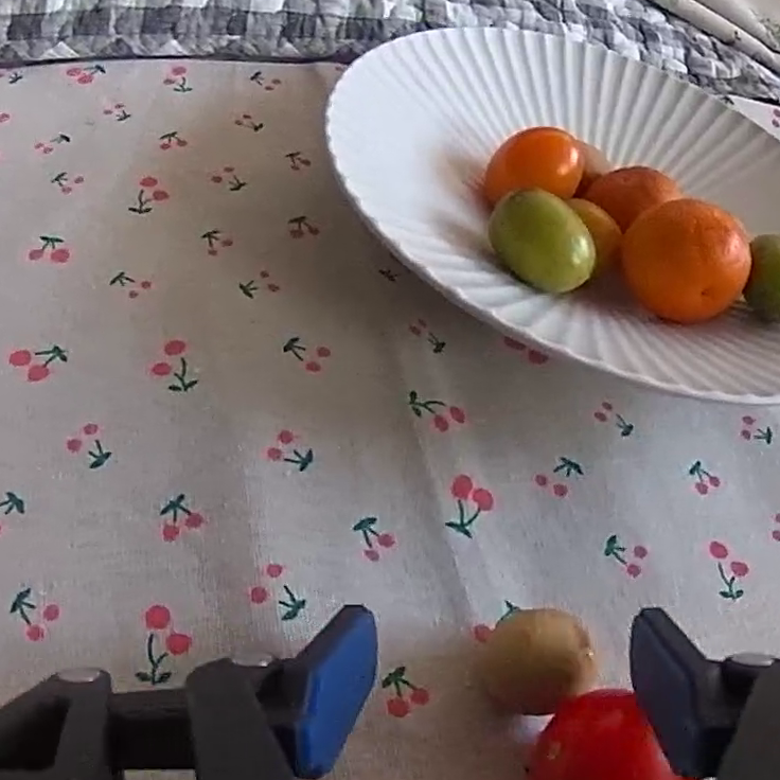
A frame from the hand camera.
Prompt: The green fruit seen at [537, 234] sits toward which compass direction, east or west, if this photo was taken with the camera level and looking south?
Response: west

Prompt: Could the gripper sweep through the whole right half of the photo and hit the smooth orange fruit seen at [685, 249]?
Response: yes

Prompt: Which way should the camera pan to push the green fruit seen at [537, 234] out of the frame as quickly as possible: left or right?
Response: left

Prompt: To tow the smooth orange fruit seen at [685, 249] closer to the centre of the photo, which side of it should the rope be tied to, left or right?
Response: left

